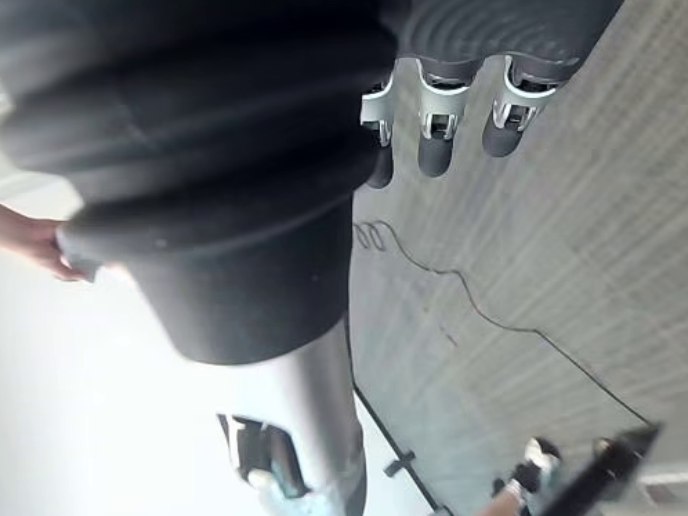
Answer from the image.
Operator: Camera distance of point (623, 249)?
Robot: 0.791 meters
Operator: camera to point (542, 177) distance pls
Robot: 0.854 meters
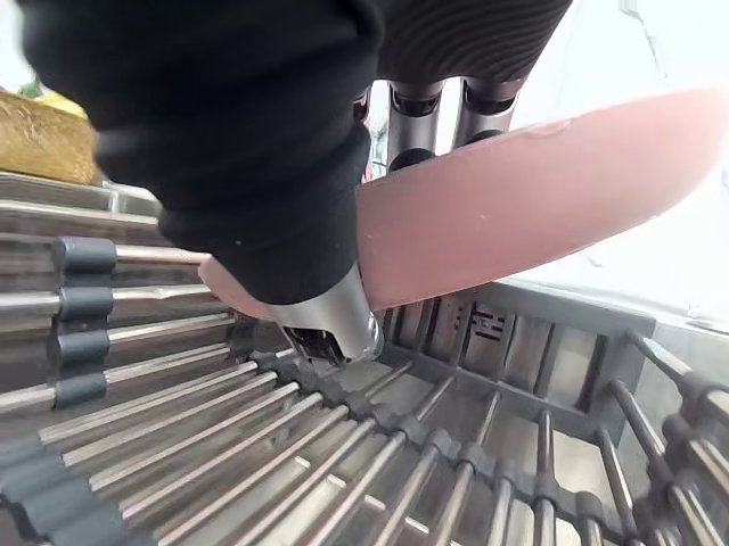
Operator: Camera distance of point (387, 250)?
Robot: 0.088 meters
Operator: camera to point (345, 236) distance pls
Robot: 0.069 meters
